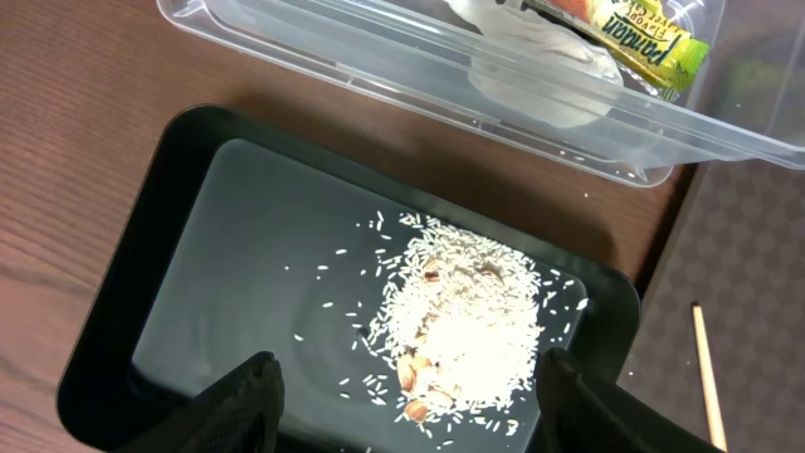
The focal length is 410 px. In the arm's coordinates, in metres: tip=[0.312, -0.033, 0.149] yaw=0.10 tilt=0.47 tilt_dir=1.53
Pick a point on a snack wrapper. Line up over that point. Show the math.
Snack wrapper: at (647, 42)
Spot straight below the gripper: (385, 284)
Offset right in the picture ≈ 0.153 m
Offset up in the picture ≈ 0.146 m
Picture right, in the arm's axes = (cos(yaw), sin(yaw)) = (cos(0.10), sin(0.10)) = (0.995, 0.100)
Picture up, in the arm's axes = (-sin(yaw), cos(yaw)) = (-0.100, 0.995)
Move = offset right × picture right + offset up × picture up = 0.153 × (0.995, 0.100) + 0.146 × (-0.100, 0.995) = (0.138, 0.161) m
New position = tip + move = (0.312, -0.033) + (0.138, 0.161) = (0.450, 0.128) m
Length of the move = √(0.138² + 0.161²) = 0.212 m
Lined up before the move (within 0.02 m)? 0.212 ≥ 0.02, so no
